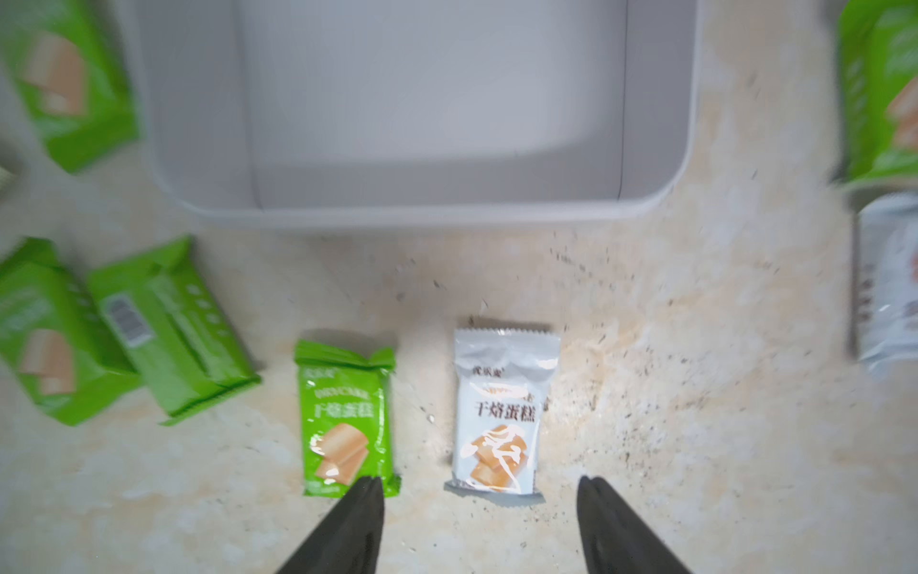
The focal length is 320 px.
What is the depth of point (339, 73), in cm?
15.0
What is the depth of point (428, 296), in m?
0.165
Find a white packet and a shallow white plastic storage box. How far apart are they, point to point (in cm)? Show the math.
White packet: at (505, 359), depth ~ 16.7 cm
Shallow white plastic storage box: at (342, 114), depth ~ 15.3 cm
Difference across the image ~ 13.7 cm
Depth difference = 16.7 - 15.3 = 1.4 cm
Straight-line distance = sqrt(difference across the image**2 + depth difference**2) = sqrt(13.7**2 + 1.4**2) = 13.8 cm
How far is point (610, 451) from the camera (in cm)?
17.6
